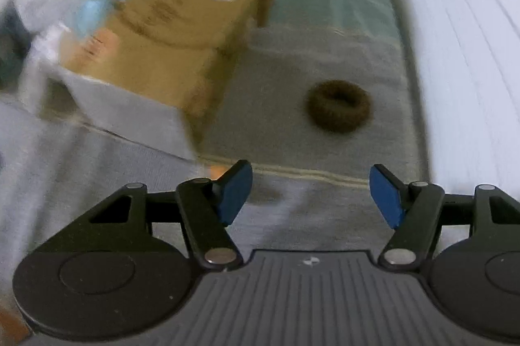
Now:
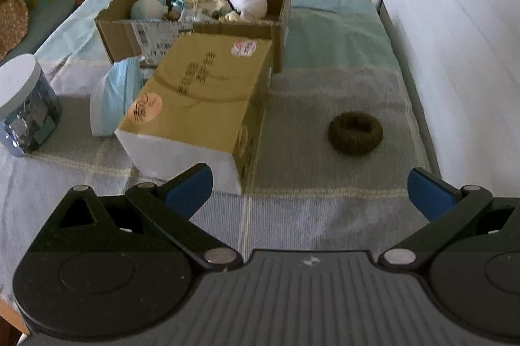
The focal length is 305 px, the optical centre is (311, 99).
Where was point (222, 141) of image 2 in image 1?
[173, 94]
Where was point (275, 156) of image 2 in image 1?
[241, 120]
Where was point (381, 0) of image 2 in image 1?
out of view
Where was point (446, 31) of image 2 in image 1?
[459, 7]
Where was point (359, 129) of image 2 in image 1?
[343, 102]
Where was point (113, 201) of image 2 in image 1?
on the gripper
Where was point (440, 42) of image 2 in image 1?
[451, 19]
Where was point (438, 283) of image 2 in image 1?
on the gripper
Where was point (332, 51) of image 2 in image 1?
[327, 12]
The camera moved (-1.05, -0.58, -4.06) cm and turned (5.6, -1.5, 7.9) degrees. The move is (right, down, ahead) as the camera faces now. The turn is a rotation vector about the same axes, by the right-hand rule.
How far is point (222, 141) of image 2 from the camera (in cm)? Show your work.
Same point in image 1: (173, 94)
Lens distortion: too large to triangulate
Estimated depth ~ 19.1 cm
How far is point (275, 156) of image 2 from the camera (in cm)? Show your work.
Same point in image 1: (241, 120)
Lens distortion: small
With the camera's turn undone = (241, 120) rotated by (-5.6, 1.5, -7.9) degrees = (254, 159)
Disparity in x = 254 - 275 = -21 px
Pixels from centre = 254 - 311 = -57 px
Depth = (focal length * move right - pixels from centre * move ahead) / disparity = (305 * (-1.05) - (-57) * (-4.06)) / (-21) = (-320.25 - 231.42) / (-21) = -551.67 / (-21) = 26.3 cm
